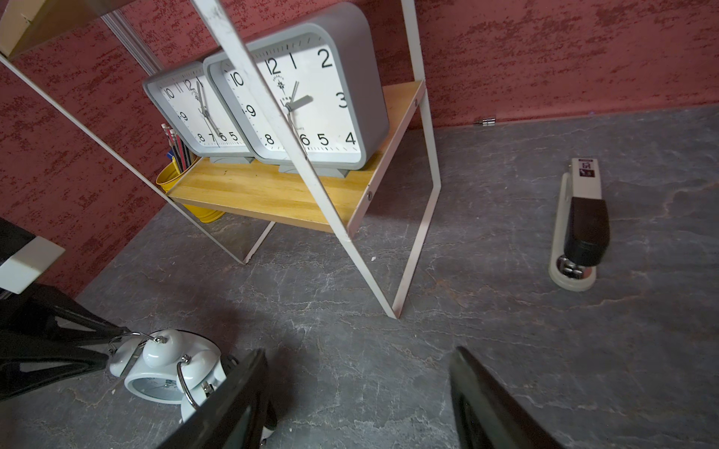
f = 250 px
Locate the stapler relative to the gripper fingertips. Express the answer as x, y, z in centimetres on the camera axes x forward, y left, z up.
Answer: [12.7, -19.8, 3.2]
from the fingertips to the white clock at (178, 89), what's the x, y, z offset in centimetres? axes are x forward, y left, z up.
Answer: [19.3, 20.3, 19.0]
